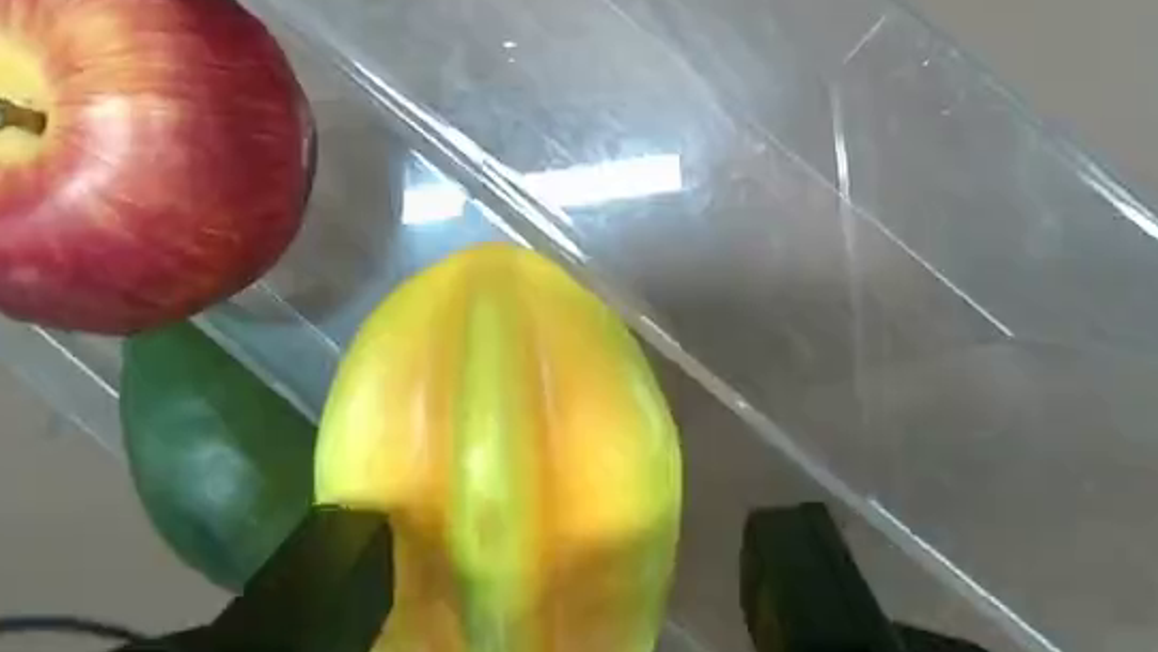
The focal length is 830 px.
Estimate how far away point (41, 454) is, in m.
0.31
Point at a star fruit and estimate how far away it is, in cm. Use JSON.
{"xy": [496, 477], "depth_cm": 13.9}
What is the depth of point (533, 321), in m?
0.15
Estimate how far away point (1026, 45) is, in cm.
29.2
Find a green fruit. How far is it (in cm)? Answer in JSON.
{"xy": [204, 447], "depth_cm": 22.3}
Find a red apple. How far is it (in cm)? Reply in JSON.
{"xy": [105, 137], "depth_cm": 14.3}
